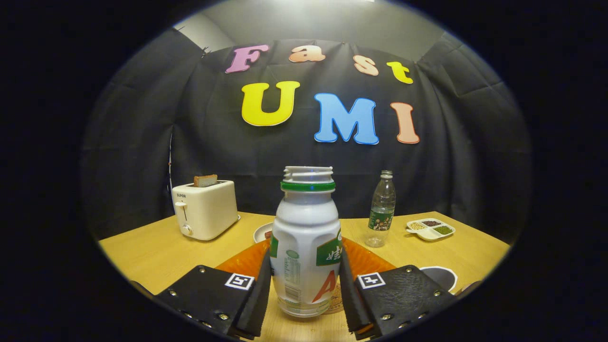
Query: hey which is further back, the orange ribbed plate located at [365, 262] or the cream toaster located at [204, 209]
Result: the cream toaster
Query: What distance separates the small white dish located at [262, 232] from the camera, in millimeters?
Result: 374 mm
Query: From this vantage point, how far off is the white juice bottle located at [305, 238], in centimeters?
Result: 8.9 cm
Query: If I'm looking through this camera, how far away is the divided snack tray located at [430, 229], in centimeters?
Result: 32.0 cm
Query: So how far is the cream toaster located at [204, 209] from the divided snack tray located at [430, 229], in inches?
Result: 23.8 in
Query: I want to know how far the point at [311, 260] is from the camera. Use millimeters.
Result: 88 mm
